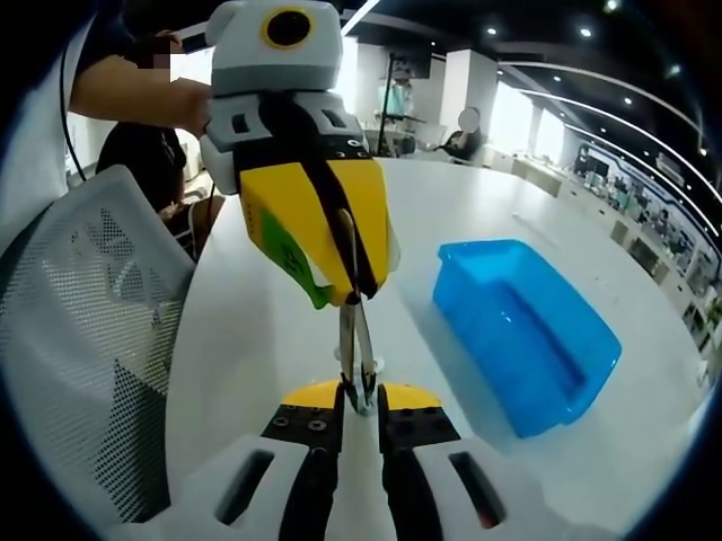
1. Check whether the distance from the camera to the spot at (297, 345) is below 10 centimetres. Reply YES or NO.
NO
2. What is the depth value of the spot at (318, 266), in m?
The spot at (318, 266) sits about 0.066 metres away.
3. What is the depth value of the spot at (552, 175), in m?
It's 1.953 metres away.
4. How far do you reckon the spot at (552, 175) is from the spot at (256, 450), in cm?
Approximately 320.6 centimetres.
